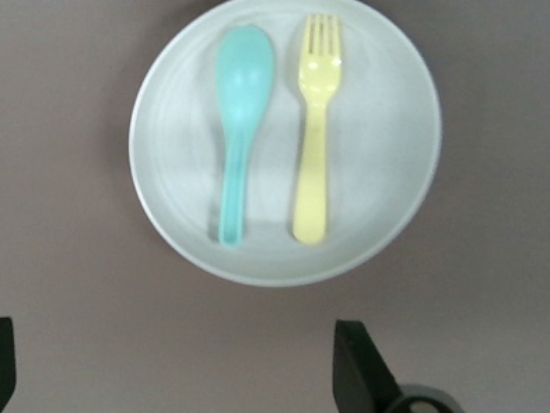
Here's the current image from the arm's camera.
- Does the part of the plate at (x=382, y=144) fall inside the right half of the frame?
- yes
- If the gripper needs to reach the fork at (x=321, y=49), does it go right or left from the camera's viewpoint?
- right
